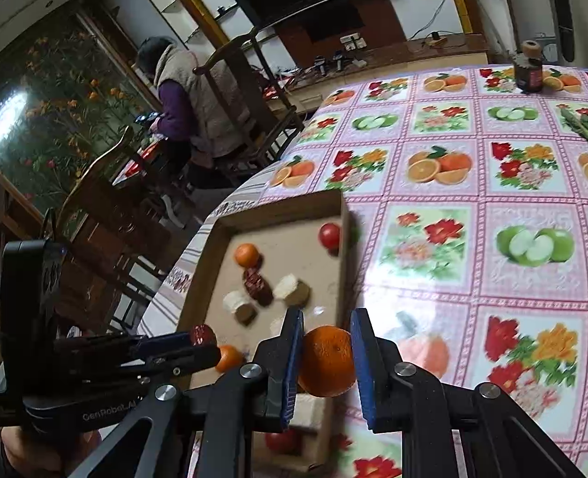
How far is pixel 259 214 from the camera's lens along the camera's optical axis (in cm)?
40.7

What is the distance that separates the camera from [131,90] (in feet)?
8.197

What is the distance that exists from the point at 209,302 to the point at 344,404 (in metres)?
0.235

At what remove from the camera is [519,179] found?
0.251m

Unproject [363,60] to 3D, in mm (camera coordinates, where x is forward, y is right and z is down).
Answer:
(1853, 509, -1405)

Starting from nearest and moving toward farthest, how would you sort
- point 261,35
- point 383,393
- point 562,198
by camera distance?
point 383,393, point 562,198, point 261,35

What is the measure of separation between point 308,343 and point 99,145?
3.277m

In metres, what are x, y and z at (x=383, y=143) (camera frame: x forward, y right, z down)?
(0.415, 0.139, -0.151)

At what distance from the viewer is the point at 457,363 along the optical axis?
19.3cm

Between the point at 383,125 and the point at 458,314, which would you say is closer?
the point at 458,314

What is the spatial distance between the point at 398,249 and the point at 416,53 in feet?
6.486

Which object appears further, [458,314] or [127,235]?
[127,235]

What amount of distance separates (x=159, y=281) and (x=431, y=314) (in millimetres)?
2036

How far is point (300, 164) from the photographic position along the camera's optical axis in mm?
481

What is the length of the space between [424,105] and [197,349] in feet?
1.624

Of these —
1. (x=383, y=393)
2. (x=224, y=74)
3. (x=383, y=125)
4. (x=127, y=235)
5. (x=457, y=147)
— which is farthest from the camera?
(x=224, y=74)

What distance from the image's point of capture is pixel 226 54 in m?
1.037

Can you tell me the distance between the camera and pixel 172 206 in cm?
229.0

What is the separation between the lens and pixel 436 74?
458mm

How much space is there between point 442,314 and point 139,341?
260 millimetres

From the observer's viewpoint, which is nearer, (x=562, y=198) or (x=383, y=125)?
(x=562, y=198)

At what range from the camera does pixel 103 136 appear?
240.8 centimetres

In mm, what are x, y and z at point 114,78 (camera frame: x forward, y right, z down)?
(2304, -2039, -1758)
